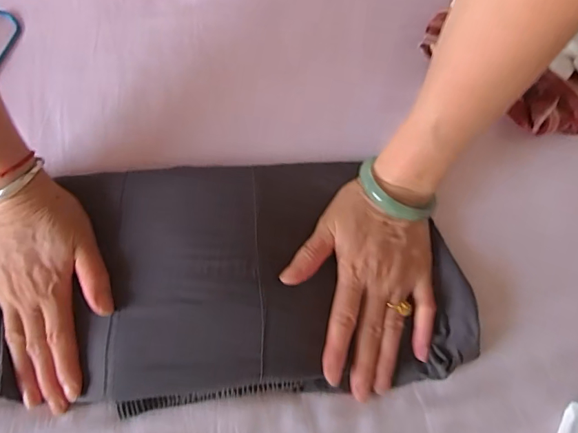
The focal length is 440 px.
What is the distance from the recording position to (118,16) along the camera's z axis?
0.417m

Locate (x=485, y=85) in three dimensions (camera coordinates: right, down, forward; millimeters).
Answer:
(121, -82, 288)

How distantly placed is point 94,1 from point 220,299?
0.321 meters

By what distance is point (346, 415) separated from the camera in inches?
13.44

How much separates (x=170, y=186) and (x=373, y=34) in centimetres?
24.2

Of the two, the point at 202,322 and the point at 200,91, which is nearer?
the point at 202,322

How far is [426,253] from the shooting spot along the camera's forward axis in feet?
1.210

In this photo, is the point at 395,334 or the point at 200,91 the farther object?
the point at 200,91

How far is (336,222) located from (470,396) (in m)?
0.164

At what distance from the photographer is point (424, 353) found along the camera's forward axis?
14.08 inches

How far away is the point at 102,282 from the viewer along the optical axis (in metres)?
0.319

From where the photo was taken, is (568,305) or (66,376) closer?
(66,376)

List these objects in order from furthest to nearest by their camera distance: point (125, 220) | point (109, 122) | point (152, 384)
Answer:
point (109, 122), point (125, 220), point (152, 384)

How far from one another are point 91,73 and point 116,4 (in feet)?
0.261

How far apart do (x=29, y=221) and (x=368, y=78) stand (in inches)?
12.48

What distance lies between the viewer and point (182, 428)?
0.325m

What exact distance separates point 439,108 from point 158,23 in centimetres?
27.8

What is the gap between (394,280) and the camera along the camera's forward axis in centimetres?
35.3

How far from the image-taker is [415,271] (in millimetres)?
363

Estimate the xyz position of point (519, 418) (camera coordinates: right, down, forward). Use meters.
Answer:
(0.171, 0.152, 0.350)

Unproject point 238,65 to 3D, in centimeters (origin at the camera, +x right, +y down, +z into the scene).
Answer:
(-4.9, -14.3, 41.6)

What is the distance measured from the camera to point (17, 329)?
1.035ft

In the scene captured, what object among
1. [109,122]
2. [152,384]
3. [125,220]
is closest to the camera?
[152,384]
